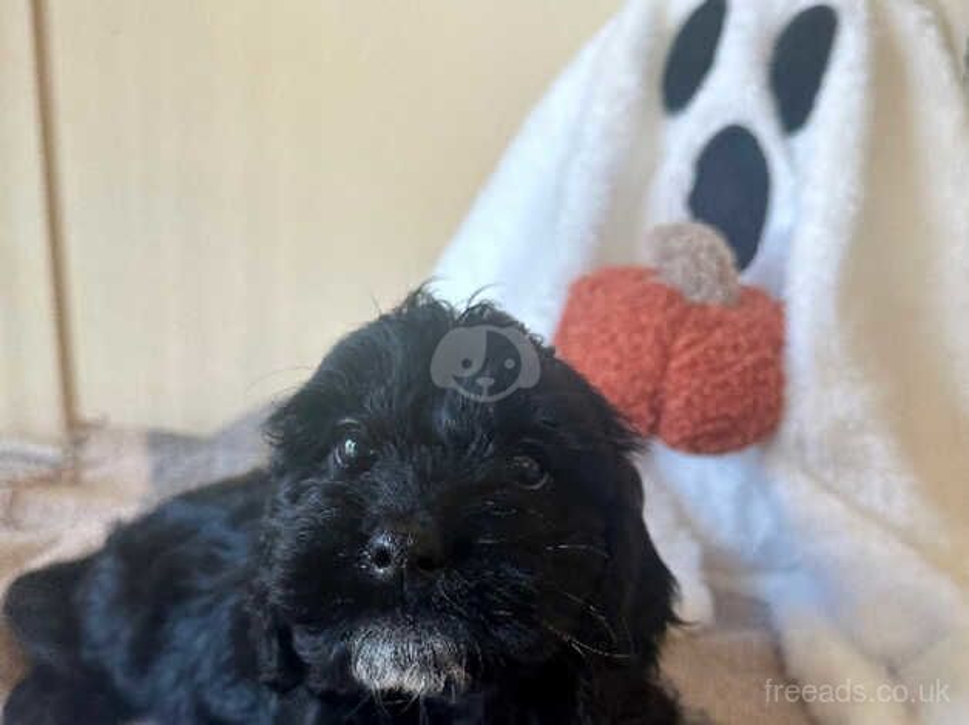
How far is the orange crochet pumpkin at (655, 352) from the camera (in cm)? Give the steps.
Edges: (690, 221), (690, 454)
Real span ≈ 10.1 cm
Span in pixels = 454 − 221 = 233 px
Focal length ≈ 790 px
Distance = focal length × real span ÷ span in pixels = 790 × 10.1 ÷ 233 = 34.2 cm
